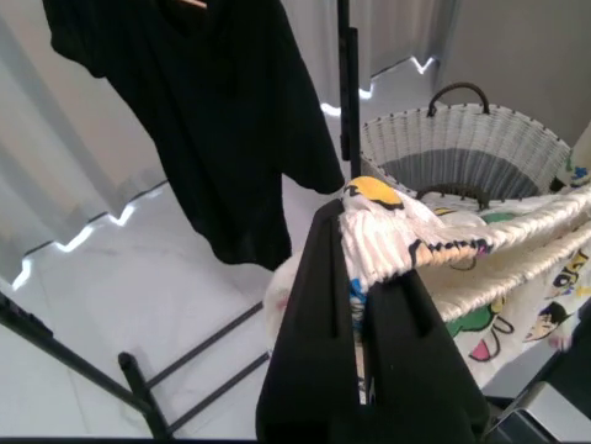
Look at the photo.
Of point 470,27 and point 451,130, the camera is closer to point 451,130.
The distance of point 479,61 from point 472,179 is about 0.73 metres.
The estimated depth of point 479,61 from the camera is 1.59 metres.
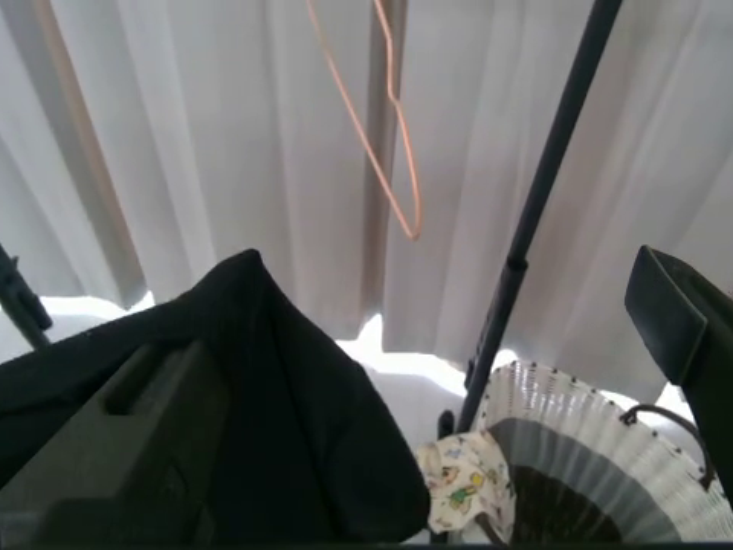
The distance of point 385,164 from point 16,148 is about 0.80 metres.
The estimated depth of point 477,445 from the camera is 0.69 metres.
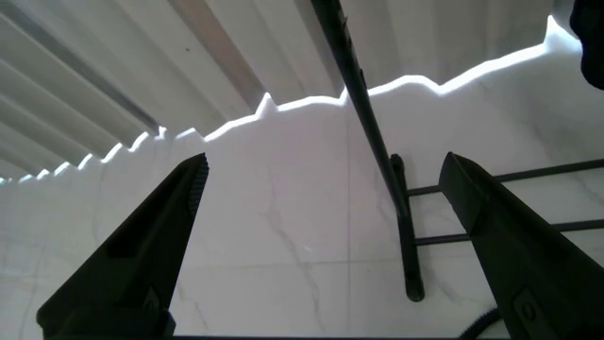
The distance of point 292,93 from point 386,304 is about 0.73 metres.
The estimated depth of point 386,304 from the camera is 0.76 metres.
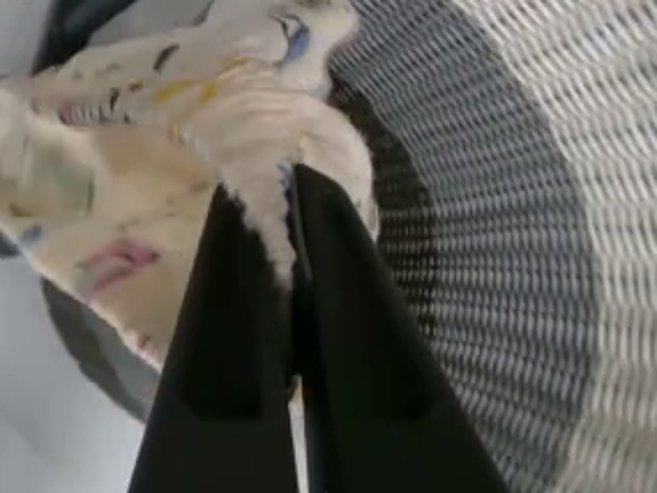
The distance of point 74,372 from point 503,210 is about 0.40 metres.
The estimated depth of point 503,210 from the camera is 0.61 metres.
